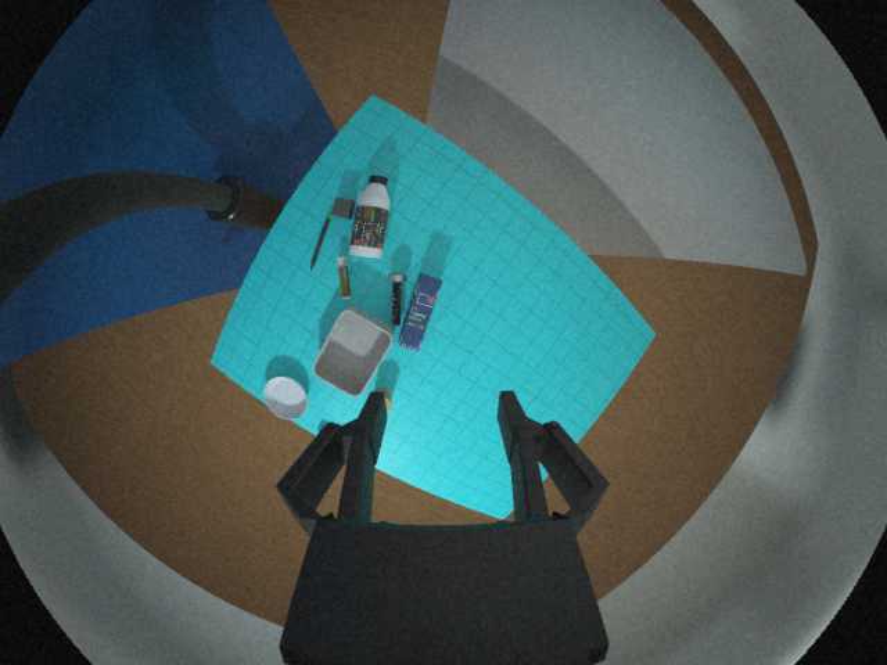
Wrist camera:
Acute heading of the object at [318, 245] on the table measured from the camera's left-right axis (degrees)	69
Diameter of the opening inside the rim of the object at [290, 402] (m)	0.09
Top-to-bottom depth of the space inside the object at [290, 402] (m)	0.02
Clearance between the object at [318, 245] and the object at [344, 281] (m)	0.04
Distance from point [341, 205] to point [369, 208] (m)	0.05
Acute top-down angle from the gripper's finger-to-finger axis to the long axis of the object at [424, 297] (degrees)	71
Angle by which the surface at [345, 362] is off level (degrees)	0
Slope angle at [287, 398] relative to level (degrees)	0
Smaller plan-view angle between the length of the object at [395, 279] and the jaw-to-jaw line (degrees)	87
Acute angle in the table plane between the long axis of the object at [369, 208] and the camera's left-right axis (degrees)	80
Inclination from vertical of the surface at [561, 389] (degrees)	90
